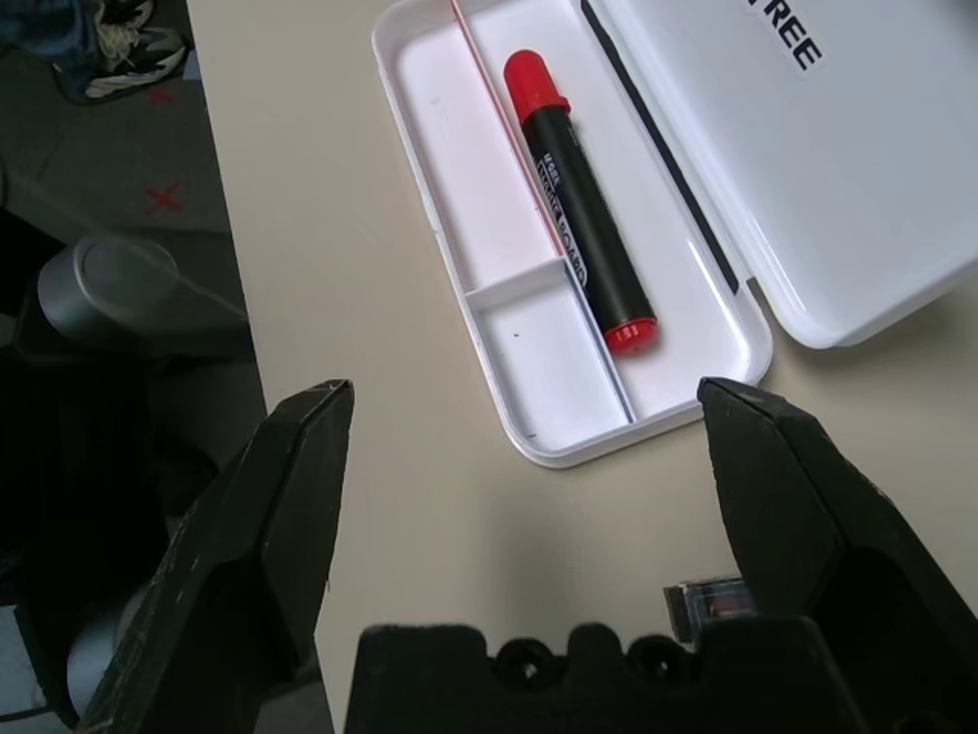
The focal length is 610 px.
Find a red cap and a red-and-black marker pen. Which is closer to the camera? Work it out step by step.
Red cap: pixel (527, 77), depth ≈ 22.6 cm
Red-and-black marker pen: pixel (596, 251), depth ≈ 19.9 cm
Compare the depths: 19.9 < 22.6
Answer: red-and-black marker pen
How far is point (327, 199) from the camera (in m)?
0.250
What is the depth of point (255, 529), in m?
0.082
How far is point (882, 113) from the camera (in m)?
0.146
